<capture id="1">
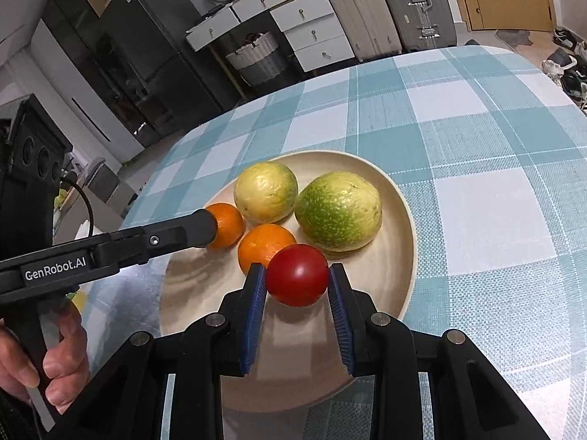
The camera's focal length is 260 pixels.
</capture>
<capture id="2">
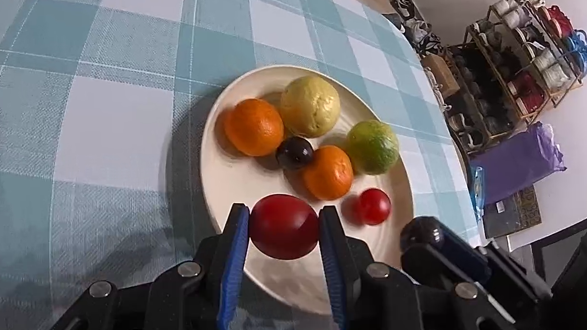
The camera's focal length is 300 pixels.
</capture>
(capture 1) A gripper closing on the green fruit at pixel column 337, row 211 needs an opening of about 5.2 cm.
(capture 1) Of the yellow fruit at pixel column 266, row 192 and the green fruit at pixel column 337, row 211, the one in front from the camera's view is the green fruit.
